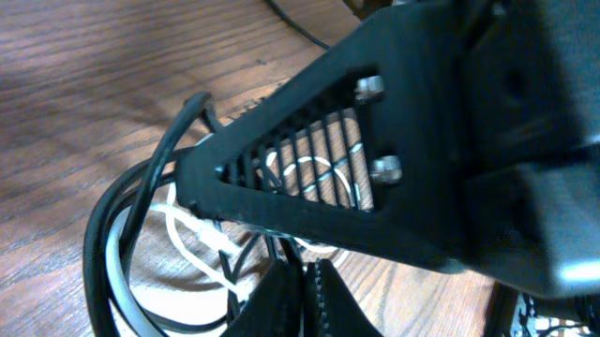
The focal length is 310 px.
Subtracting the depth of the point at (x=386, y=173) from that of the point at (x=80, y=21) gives 0.109 m.
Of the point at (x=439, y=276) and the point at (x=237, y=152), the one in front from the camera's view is the point at (x=237, y=152).
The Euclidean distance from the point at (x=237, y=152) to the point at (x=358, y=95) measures 0.037 m.
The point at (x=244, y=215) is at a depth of 0.083 m.
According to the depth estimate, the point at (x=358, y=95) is 0.079 m from the camera.
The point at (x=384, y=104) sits 0.073 m from the camera.
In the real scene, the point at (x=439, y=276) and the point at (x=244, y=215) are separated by 0.360 m, point to point.
